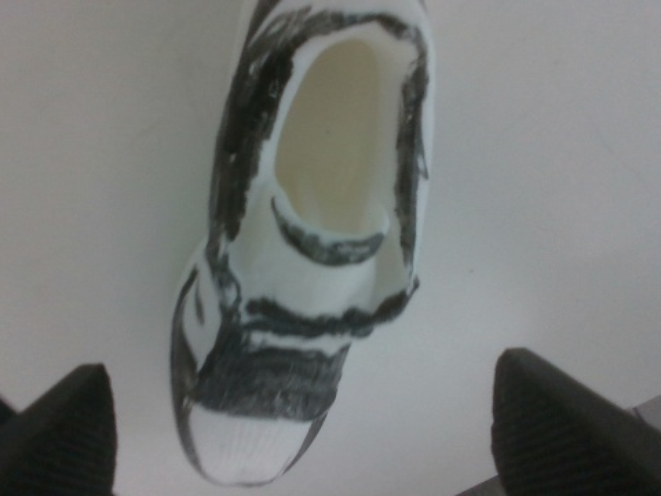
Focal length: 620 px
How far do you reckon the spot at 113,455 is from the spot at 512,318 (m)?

0.135 m

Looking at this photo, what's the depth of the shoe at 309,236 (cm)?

11.0 cm

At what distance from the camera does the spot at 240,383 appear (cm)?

13.2 cm

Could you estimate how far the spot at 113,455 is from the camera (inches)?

4.5 in

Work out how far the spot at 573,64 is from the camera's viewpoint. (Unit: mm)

172 mm

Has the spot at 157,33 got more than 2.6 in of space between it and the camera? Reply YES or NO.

YES

